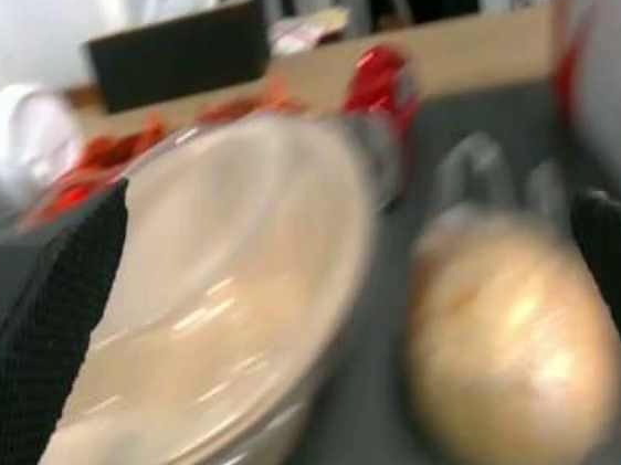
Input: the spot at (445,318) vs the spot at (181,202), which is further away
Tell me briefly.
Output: The spot at (181,202), I'd say.
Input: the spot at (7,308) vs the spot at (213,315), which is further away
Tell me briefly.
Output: The spot at (213,315), I'd say.
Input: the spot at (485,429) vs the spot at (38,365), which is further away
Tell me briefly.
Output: The spot at (485,429), I'd say.
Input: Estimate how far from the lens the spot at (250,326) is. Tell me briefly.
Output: Looks like 0.196m.
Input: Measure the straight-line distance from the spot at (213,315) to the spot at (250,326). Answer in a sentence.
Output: I get 0.014m.
